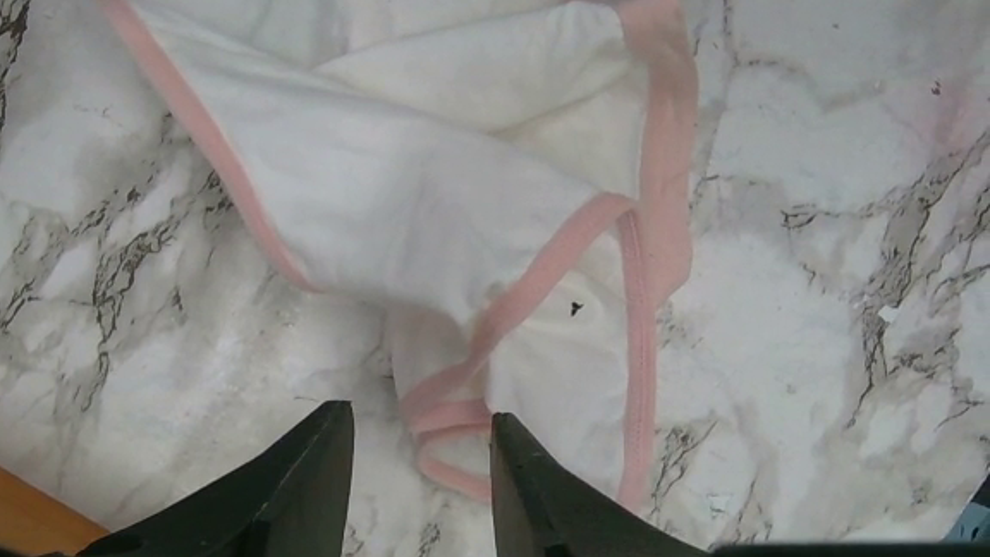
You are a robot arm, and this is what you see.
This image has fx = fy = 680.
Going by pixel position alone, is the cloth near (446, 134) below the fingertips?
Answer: No.
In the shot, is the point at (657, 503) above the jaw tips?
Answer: No.
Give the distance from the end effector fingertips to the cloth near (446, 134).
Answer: About 8.4 cm straight-line.
